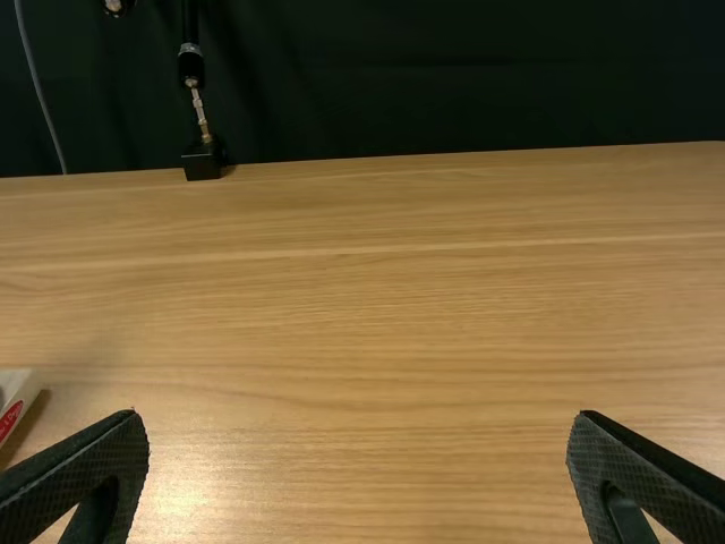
Comparing the point at (465, 71) and the point at (138, 472), the more distant object is the point at (465, 71).
